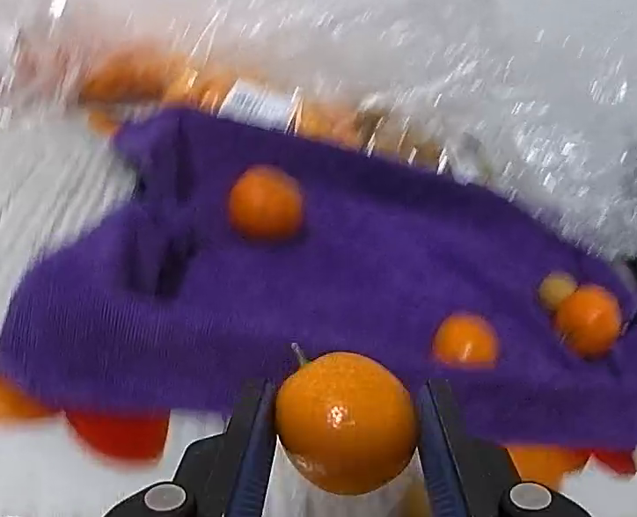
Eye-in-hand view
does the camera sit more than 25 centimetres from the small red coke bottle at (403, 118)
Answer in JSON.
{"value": null}
Is it the spot at pixel (274, 497) or the spot at pixel (582, 140) that's farther from the camera? Answer in JSON.
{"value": "spot at pixel (582, 140)"}
Give me the range from the camera to the orange tangerine at (346, 419). Use centimetres. Answer in JSON.
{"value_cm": 11.0}
